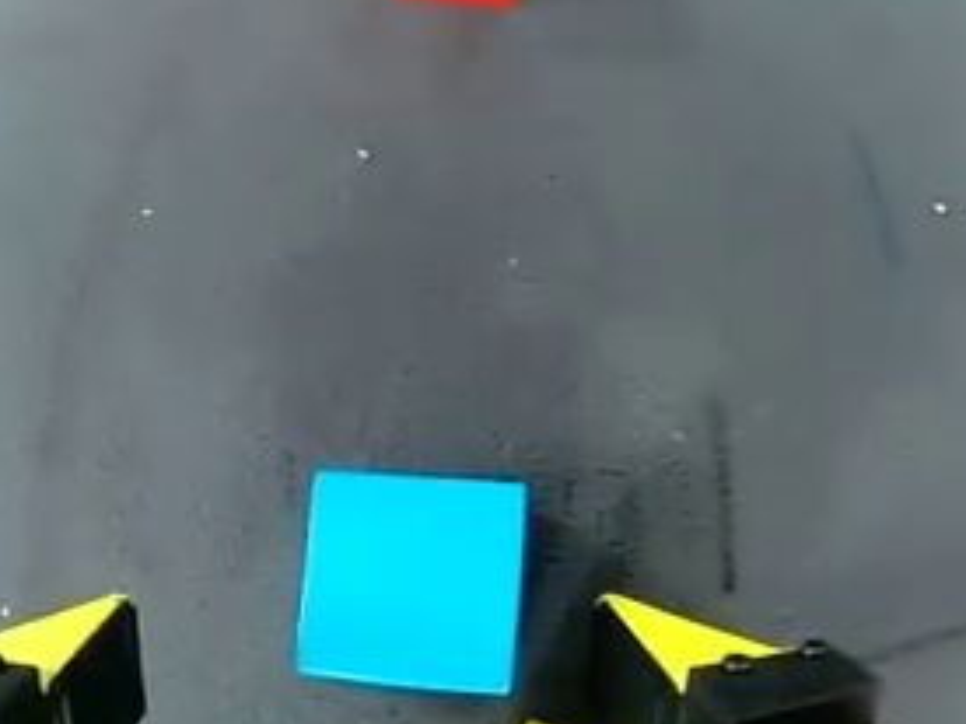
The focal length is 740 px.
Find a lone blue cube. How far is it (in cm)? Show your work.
Pixel: (414, 582)
Edge pixels: (303, 577), (526, 590)
Apparent span = √((526 - 303)² + (590 - 577)²) = 223 px
Actual span ≈ 3.0 cm
Distance = focal length × actual span / apparent span = 740 × 3.0 / 223 = 10.0 cm
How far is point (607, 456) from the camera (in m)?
0.125
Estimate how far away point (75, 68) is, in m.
0.174
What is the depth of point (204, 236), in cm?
15.1
